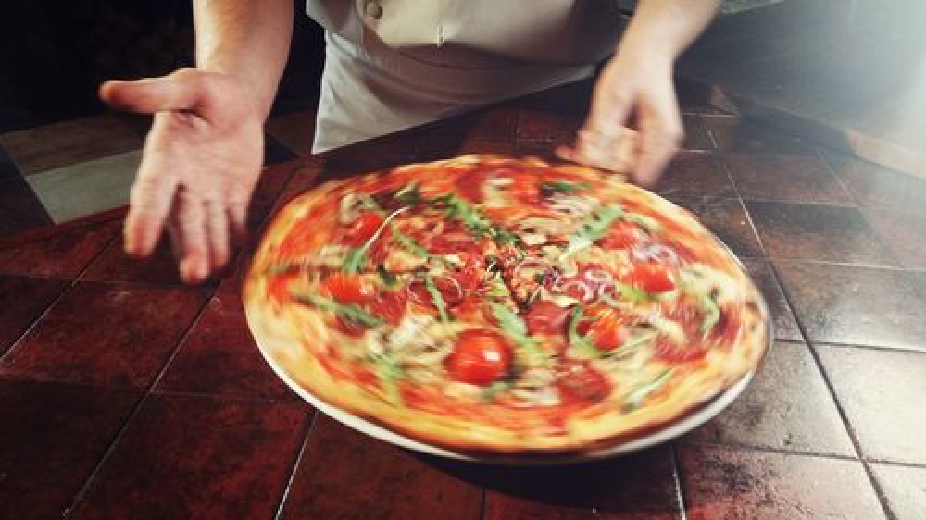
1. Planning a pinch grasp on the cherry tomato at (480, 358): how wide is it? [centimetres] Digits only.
3.4
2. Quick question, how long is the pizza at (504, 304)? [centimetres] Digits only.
34.0
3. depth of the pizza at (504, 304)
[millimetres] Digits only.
633
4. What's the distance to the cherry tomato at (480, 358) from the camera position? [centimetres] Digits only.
58.2
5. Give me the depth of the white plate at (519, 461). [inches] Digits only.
20.0
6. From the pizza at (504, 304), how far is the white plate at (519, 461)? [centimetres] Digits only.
14.7
